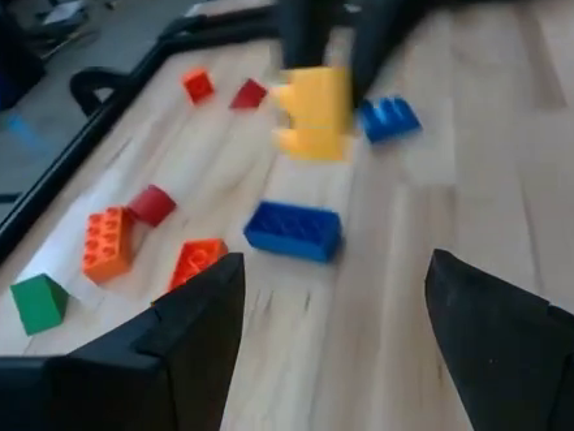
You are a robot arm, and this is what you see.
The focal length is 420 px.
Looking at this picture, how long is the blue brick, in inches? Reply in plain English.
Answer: About 2.8 inches.
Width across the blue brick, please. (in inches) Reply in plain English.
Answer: The blue brick: about 1.5 inches.
